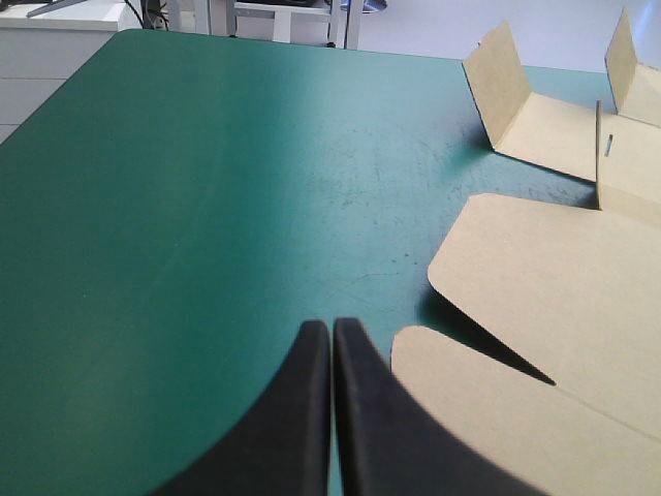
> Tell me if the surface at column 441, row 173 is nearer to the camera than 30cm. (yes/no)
no
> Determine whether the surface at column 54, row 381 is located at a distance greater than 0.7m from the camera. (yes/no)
no
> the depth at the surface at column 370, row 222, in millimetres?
436mm
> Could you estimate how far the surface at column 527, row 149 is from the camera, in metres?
0.549m
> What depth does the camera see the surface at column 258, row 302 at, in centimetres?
36.0cm
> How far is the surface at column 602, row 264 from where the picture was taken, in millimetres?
418mm
